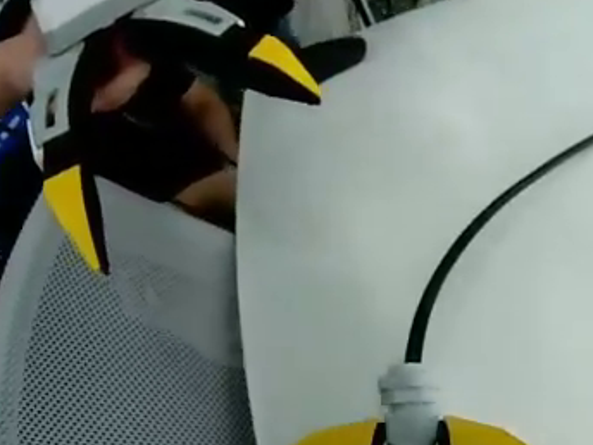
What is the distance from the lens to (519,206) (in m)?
0.19

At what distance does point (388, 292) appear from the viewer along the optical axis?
0.21 m

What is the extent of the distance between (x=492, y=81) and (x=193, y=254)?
292 mm

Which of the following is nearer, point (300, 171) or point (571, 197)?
point (571, 197)

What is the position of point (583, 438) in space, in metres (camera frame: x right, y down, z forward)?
(0.122, 0.099, 0.104)

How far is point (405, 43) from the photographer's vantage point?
0.38m

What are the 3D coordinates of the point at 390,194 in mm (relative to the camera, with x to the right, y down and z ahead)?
(65, -20, 250)

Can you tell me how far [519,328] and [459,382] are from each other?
0.137ft

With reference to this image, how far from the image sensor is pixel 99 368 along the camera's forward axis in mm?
203

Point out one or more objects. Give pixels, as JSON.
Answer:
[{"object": "cable", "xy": [550, 164]}]

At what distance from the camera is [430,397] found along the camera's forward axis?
104mm

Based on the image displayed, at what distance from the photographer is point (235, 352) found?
25.9 centimetres

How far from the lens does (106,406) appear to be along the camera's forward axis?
0.19m

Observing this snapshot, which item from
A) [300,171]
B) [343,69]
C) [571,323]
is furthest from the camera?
[343,69]

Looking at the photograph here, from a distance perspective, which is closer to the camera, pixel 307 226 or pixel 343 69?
pixel 307 226

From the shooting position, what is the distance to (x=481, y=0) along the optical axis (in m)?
0.38

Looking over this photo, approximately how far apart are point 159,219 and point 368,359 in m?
0.20

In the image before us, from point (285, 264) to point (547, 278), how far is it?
174mm
